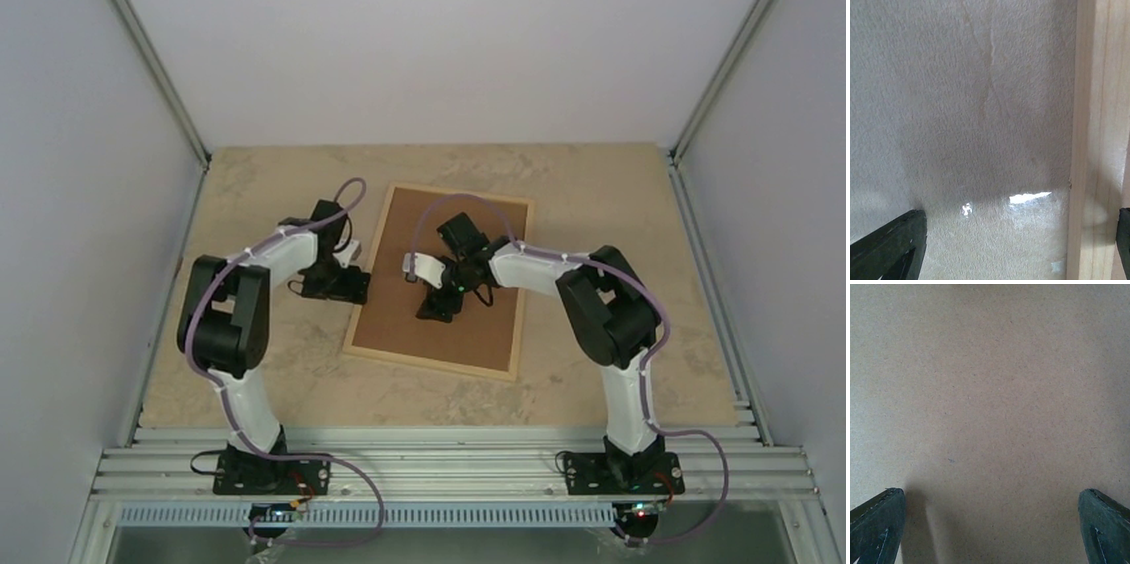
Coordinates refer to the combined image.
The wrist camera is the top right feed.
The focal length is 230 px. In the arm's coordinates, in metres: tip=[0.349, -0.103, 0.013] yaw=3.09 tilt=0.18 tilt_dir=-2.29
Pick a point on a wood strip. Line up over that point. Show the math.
Wood strip: at (1101, 116)
Spot straight below the gripper: (1019, 213)
Offset right in the image ≈ 0.027 m
Offset up in the image ≈ 0.045 m
Image right, in the arm's axes = (cos(yaw), sin(yaw)) = (cos(3.09), sin(3.09)) = (-0.999, 0.052)
Image up, in the arm's axes = (-sin(yaw), cos(yaw)) = (-0.052, -0.999)
Move = offset right × image right + offset up × image up = 0.027 × (-0.999, 0.052) + 0.045 × (-0.052, -0.999) = (-0.029, -0.044) m
Goal = tip + move = (0.349, -0.103) + (-0.029, -0.044) = (0.320, -0.147) m
Distance to move = √((-0.029)² + (-0.044)²) = 0.053 m
Lined up already (within 0.02 m)? 0.053 ≥ 0.02, so no
